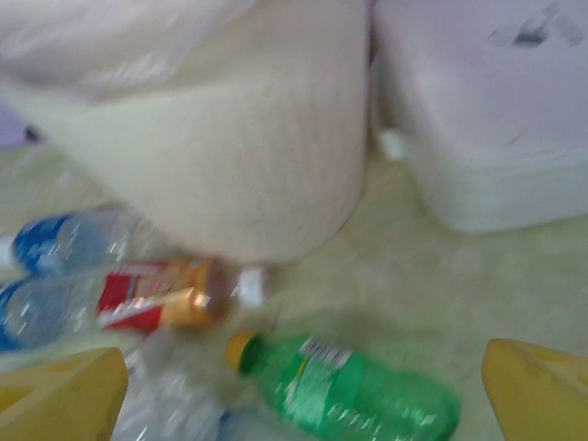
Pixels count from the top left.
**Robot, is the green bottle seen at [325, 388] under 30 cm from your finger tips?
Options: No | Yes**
Yes

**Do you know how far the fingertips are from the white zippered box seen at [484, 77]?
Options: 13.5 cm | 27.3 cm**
27.3 cm

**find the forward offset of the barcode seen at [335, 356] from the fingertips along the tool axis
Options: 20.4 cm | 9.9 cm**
9.9 cm

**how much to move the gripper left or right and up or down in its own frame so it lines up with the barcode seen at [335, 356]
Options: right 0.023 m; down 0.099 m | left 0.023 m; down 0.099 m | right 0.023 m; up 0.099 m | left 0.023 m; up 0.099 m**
right 0.023 m; down 0.099 m

